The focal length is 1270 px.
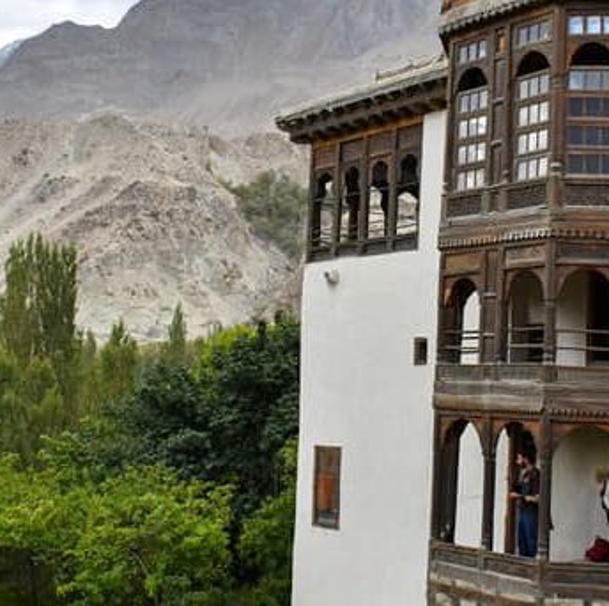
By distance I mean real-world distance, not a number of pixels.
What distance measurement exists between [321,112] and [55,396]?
1442 centimetres

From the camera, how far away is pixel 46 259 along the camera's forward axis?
4034cm

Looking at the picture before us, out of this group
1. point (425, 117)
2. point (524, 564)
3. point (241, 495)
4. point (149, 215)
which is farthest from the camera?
point (149, 215)

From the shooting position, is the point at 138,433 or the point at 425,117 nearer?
the point at 425,117

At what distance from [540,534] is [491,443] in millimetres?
1293

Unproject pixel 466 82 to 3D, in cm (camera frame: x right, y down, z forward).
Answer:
(206, -280, 1592)

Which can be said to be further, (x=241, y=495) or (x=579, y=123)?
(x=241, y=495)

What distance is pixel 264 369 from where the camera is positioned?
80.8 feet

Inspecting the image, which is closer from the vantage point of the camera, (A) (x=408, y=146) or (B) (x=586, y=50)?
(B) (x=586, y=50)

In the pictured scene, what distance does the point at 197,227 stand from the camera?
79.3 meters

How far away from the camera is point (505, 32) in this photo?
15060 mm

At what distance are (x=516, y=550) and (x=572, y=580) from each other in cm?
179

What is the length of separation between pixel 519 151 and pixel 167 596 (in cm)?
972

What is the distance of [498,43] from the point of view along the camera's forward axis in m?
15.2

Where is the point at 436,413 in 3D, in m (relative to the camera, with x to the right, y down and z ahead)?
(1.65, 1.38, 15.82)

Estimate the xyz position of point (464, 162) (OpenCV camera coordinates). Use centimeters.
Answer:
(201, -177, 1576)

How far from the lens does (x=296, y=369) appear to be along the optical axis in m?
24.8

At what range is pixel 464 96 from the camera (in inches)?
626

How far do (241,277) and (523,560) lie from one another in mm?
65757

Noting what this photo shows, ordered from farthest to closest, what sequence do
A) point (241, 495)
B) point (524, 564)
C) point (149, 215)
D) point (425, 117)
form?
point (149, 215) > point (241, 495) > point (425, 117) > point (524, 564)

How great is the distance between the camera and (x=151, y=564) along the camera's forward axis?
20.5 m

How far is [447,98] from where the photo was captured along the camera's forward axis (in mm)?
17376

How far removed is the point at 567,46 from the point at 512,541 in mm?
6018
